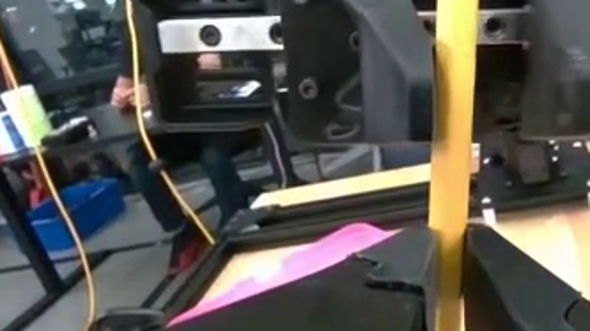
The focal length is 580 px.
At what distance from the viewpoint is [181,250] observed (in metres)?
2.70

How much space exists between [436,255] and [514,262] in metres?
0.01

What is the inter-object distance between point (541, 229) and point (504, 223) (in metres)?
0.04

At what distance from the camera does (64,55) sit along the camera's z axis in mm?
3921

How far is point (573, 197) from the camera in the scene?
54.6cm

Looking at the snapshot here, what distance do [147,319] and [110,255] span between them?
2752mm

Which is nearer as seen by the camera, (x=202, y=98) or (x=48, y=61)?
(x=202, y=98)

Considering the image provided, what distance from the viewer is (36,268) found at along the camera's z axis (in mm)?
2934

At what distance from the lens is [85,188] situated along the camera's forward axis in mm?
3715

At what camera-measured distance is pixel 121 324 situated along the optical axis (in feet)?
1.91

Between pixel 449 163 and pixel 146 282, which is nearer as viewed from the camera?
pixel 449 163

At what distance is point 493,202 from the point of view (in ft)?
1.89

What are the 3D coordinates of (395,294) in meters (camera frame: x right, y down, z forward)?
(0.013, 0.017, 0.073)

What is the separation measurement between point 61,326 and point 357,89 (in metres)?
2.75

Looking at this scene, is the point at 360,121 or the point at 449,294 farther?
the point at 360,121

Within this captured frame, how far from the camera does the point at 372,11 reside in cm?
12.5

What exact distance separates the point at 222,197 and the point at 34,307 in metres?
1.21

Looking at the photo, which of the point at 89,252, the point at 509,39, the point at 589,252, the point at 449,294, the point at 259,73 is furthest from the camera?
the point at 89,252

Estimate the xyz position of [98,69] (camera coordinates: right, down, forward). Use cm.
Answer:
(-121.9, -60.9, 388.3)

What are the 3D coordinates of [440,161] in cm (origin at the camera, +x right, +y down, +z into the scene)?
(2.6, -0.1, 9.9)

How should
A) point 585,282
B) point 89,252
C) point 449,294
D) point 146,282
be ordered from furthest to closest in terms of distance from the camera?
point 89,252, point 146,282, point 585,282, point 449,294

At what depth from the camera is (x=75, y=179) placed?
3.85 m

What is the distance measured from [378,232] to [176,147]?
158.8 centimetres
